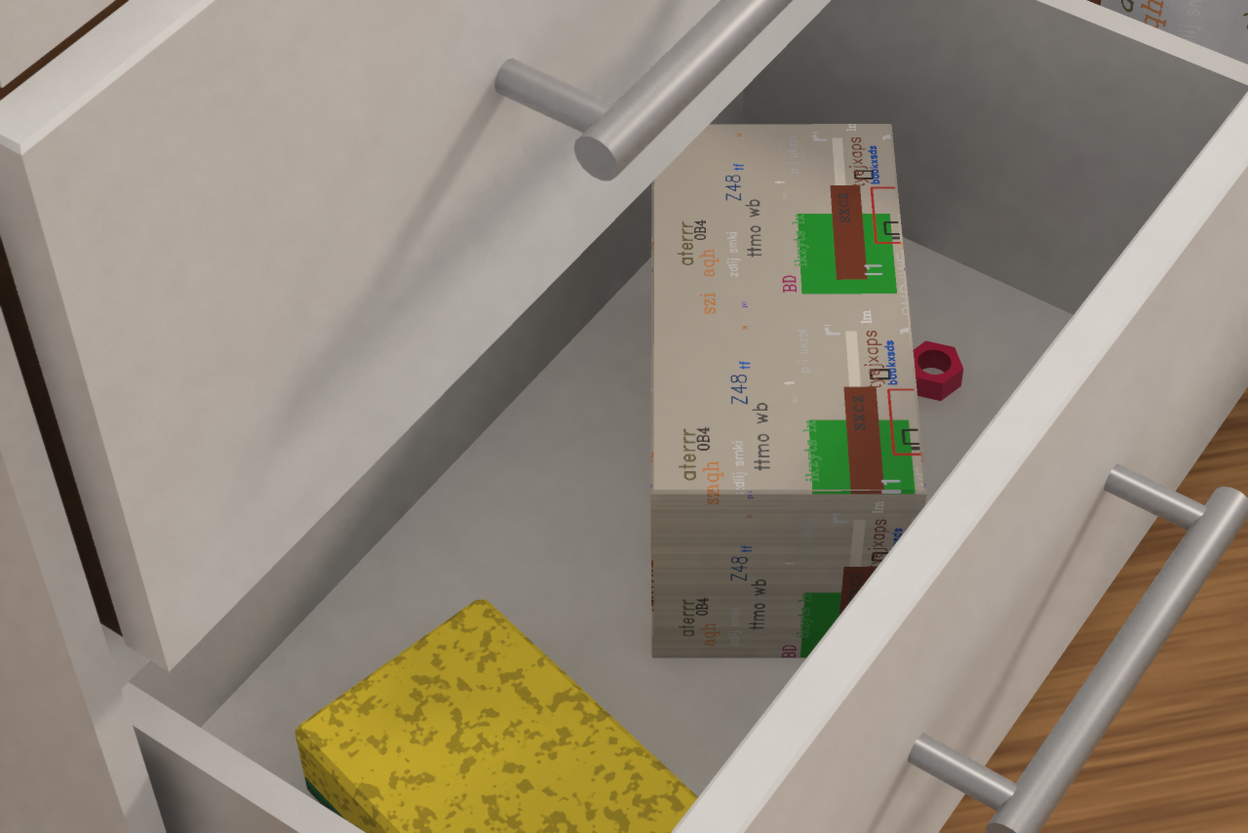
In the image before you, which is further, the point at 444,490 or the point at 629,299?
the point at 629,299

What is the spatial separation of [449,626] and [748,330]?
0.379 feet

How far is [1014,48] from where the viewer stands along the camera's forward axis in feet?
2.264

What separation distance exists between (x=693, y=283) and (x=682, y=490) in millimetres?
75

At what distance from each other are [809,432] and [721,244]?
0.074m

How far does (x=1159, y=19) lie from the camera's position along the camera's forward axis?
0.686 metres

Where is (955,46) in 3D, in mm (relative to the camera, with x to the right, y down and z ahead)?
(100, -112, 704)

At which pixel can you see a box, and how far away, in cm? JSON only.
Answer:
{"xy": [777, 385], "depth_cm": 63.0}

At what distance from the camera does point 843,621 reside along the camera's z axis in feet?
1.630

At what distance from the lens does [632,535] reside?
2.275 ft

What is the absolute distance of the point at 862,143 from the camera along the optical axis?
2.270 ft

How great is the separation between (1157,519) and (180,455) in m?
0.364

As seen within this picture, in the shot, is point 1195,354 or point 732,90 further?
point 1195,354

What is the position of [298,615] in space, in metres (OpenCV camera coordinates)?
(-0.094, 0.057, 0.672)

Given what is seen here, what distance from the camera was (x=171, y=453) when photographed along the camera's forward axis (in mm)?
440

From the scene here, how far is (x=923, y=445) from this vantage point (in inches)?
28.14

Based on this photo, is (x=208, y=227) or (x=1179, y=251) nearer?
(x=208, y=227)

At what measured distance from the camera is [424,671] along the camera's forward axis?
62.8 cm
